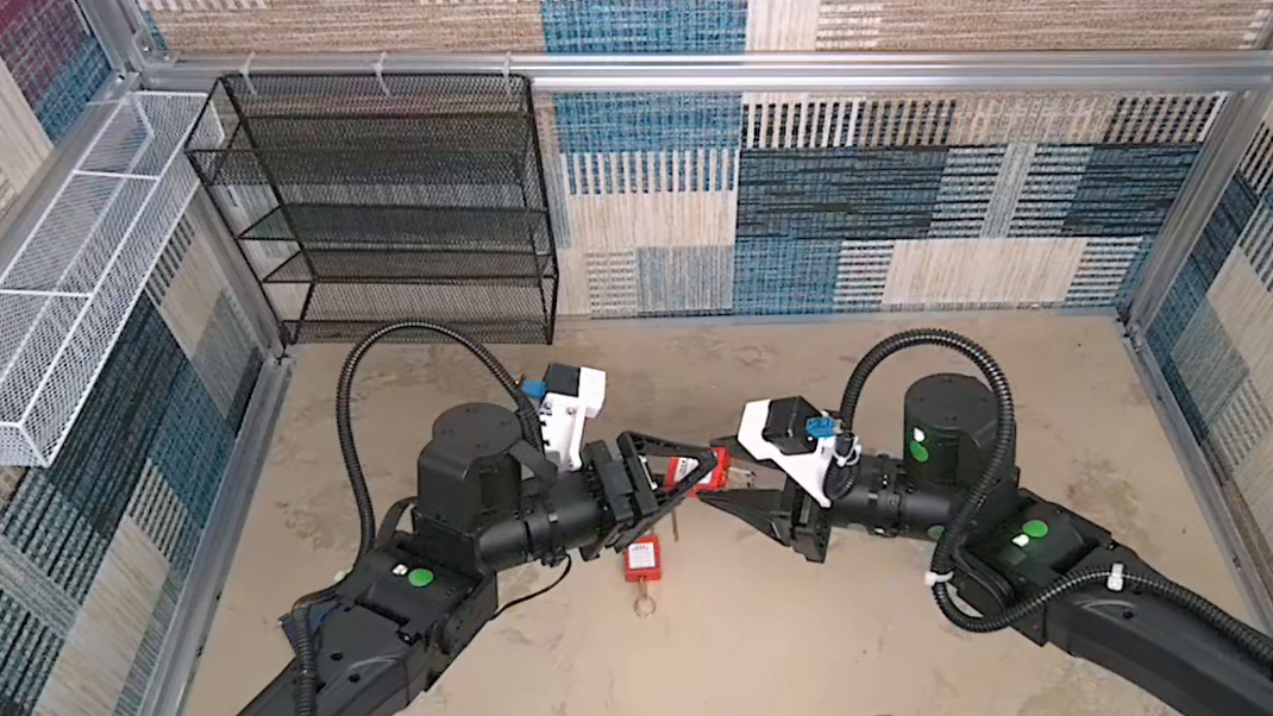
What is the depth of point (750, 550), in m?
1.016
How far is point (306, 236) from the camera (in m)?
1.132
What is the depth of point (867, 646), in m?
0.936
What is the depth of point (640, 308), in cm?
126.1
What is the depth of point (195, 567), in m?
1.052
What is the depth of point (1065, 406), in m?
1.152
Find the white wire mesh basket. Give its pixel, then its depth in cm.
(16, 383), 71.8 cm
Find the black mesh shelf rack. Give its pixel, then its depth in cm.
(334, 186), 110.5 cm
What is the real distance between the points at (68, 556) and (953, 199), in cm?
105.8
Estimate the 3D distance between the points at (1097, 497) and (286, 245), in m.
1.045
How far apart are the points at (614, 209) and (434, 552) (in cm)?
65.3
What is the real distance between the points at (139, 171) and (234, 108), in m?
0.120
